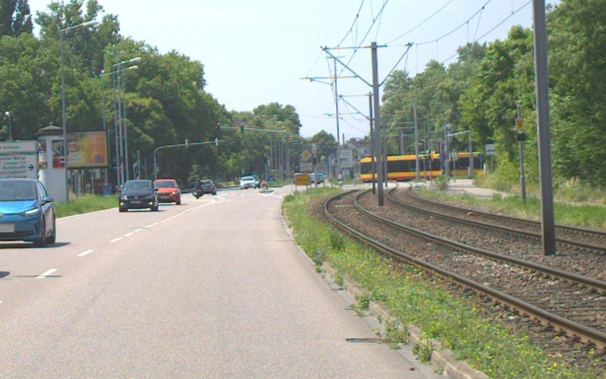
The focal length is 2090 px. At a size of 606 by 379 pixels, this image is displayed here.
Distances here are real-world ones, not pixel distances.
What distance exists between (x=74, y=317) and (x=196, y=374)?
6077 mm

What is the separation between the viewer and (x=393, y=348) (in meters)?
18.5

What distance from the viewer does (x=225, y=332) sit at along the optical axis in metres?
20.4

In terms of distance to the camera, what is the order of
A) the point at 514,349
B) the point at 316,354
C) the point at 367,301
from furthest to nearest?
1. the point at 367,301
2. the point at 316,354
3. the point at 514,349

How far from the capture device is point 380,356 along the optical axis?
58.3 feet

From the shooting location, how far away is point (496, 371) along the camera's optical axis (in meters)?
15.2

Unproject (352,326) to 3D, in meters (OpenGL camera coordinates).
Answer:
(0.50, -1.38, -21.15)

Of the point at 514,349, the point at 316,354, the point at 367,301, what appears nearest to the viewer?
the point at 514,349

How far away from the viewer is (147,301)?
24.7m

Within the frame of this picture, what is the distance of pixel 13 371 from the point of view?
52.4ft

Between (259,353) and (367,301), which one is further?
(367,301)

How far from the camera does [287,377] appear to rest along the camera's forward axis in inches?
624

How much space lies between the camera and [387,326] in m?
21.0

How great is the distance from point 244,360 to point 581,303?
7.69m

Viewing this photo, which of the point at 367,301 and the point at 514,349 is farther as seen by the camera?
the point at 367,301

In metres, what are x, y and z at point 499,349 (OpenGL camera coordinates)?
(1.55, -1.25, -16.58)

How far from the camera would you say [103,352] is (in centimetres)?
1789

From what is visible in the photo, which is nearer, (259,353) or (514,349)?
(514,349)

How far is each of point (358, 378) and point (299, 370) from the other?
73 cm

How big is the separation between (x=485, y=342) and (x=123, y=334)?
4.00 meters

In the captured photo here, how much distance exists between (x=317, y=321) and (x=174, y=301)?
327 cm

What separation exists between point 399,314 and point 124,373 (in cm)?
692

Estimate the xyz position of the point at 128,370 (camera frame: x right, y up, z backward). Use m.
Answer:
(-1.35, -1.40, -16.17)
